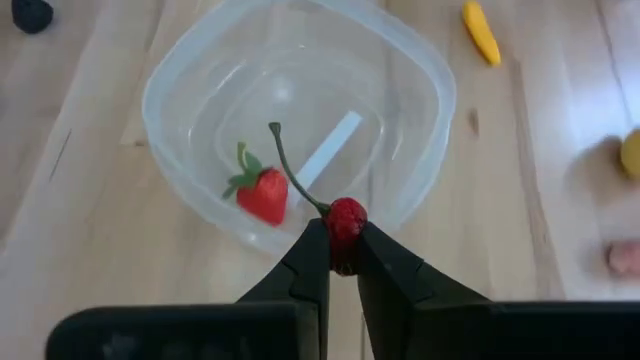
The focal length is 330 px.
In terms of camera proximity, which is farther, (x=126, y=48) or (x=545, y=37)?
(x=545, y=37)

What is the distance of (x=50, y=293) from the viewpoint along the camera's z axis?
7.53 inches

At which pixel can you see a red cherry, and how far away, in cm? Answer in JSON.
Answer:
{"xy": [346, 220], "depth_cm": 9.9}

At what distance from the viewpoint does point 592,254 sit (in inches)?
9.20

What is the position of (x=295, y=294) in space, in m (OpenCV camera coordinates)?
(-0.004, 0.022, 0.061)

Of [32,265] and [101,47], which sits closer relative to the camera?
[32,265]

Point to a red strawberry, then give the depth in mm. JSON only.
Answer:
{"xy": [262, 193], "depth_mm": 189}

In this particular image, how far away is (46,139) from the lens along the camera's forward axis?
0.723 ft

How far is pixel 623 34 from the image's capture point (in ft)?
1.013

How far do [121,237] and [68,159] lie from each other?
0.068 metres

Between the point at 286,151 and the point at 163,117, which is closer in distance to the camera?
the point at 163,117

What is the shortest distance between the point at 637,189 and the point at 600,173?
3.0cm

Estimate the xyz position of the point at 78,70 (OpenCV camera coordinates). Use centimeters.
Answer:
(-17.7, -8.1, 23.9)

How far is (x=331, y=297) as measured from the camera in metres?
0.206

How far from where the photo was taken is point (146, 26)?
0.257 metres

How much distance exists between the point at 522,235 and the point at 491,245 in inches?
1.04

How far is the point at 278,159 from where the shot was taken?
22.9 cm

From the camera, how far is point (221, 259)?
0.207 metres

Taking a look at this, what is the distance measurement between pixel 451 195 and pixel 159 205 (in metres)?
0.203
